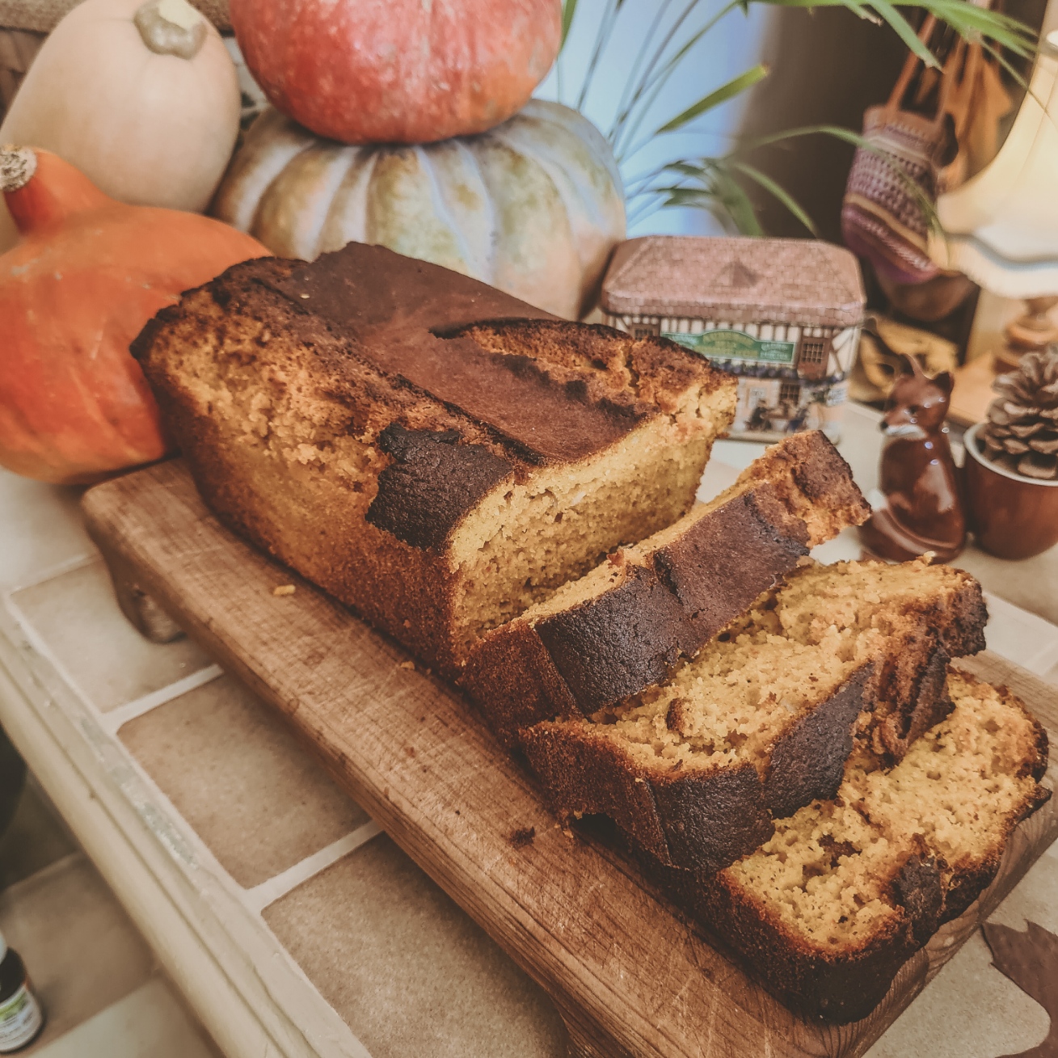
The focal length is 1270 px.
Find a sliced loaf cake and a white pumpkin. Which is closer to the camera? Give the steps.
Sliced loaf cake: pixel (424, 434), depth: about 40.9 cm
White pumpkin: pixel (444, 201), depth: about 56.7 cm
Comparison: 40.9 < 56.7
Answer: sliced loaf cake
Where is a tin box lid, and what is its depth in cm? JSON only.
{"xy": [735, 280], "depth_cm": 56.9}
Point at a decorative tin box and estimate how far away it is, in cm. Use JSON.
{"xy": [750, 319], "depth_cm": 55.9}
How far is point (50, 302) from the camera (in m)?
0.487
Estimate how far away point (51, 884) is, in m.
0.551
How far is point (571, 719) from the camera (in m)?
0.385
